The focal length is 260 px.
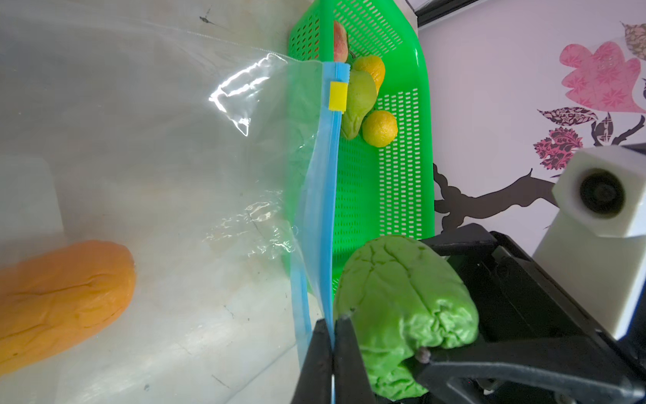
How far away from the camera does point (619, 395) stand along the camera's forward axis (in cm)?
10.1

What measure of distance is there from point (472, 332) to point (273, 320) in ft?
0.756

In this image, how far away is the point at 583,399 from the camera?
0.106 metres

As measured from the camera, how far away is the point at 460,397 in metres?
0.116

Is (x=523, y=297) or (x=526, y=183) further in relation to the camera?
(x=526, y=183)

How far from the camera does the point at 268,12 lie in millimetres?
291

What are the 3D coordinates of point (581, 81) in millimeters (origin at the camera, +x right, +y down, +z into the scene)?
(538, -235, 504)

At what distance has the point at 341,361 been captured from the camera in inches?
2.92

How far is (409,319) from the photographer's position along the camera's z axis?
103mm

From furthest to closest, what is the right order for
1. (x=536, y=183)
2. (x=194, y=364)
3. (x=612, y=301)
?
(x=536, y=183)
(x=194, y=364)
(x=612, y=301)

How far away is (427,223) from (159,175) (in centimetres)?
36.1

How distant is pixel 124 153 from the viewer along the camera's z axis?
0.191m

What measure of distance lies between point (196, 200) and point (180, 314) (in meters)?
0.089

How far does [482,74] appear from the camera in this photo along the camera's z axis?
617mm

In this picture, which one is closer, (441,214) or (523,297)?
(523,297)

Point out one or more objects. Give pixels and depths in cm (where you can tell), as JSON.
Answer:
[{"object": "zip-top bag", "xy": [156, 146], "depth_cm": 20.7}, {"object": "yellow slider", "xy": [337, 96]}, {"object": "green basket", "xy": [395, 190], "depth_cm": 43.4}, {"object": "pear", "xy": [358, 103], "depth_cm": 33.2}, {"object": "orange carrot", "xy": [35, 306], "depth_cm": 13.0}]

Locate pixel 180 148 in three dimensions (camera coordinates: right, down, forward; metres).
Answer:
(-0.121, -0.043, 0.220)

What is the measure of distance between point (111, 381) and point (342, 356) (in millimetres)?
202
